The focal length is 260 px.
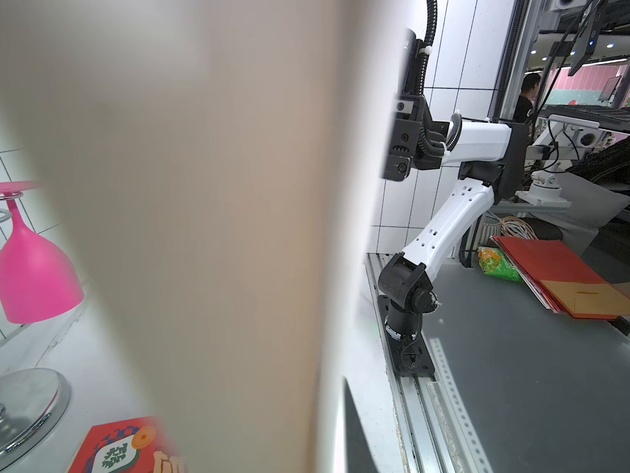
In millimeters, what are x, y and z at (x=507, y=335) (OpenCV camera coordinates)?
(384, 185, 519)

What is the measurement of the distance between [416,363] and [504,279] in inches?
15.72

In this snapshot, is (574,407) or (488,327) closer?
(574,407)

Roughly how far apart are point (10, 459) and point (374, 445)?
45.3 cm

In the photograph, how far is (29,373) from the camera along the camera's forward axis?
418 mm

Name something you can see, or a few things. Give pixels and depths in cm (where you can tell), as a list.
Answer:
- paper bag (197, 225)
- red card (122, 446): 34.3 cm

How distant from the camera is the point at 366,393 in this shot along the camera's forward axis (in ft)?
1.366

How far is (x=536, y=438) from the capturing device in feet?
1.168

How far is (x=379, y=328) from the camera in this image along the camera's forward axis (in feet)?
1.751

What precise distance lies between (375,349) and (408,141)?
1.232 feet

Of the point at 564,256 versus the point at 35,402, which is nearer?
the point at 35,402

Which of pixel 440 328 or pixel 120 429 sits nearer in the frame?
pixel 120 429

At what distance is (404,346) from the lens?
0.479 m

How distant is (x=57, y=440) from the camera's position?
0.359 meters

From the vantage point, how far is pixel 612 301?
0.559 metres

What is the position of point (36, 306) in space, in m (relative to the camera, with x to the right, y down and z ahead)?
(-0.369, 0.088, 0.362)

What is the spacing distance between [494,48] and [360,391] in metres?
0.692

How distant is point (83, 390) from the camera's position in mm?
418
